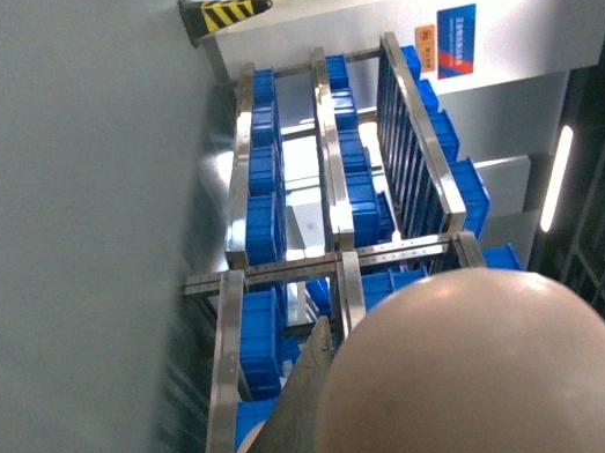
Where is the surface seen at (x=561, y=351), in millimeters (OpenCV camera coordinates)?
(44, 22, 77)

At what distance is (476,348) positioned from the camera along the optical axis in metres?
0.079

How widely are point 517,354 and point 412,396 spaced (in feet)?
0.064

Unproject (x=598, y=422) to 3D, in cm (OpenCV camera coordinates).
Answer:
(4.6, 3.1, 7.0)

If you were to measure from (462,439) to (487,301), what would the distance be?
0.026 m

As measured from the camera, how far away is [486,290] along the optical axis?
3.44 inches

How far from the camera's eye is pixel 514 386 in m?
0.074

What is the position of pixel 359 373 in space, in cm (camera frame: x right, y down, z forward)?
(1.0, 2.7, 8.4)

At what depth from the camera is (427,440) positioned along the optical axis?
0.071 metres

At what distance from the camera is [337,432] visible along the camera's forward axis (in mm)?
80

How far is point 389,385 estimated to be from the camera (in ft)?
0.261

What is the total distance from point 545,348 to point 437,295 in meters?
0.021

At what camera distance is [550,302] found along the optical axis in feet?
0.275

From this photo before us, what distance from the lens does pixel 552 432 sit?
0.070 metres

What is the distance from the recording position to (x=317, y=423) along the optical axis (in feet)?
0.284
